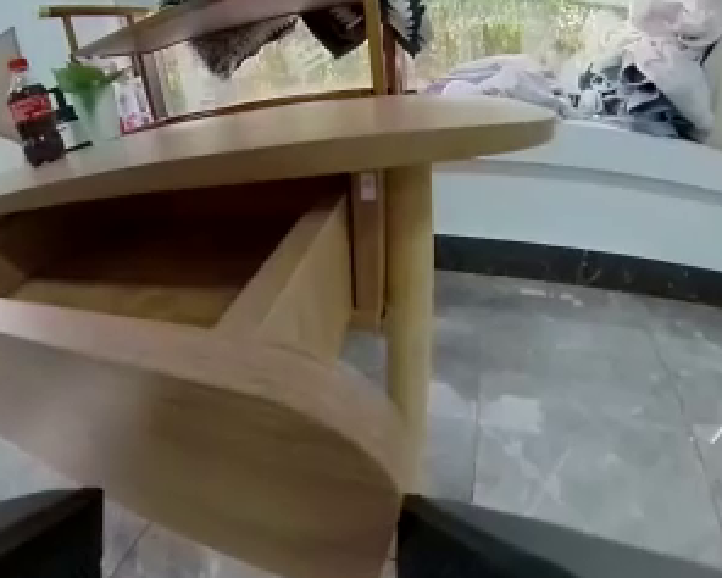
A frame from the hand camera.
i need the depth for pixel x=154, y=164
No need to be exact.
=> 16cm
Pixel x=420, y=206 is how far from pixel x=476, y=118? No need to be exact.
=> 6cm
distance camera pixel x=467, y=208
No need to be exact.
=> 96cm
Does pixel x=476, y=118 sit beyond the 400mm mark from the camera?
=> nope
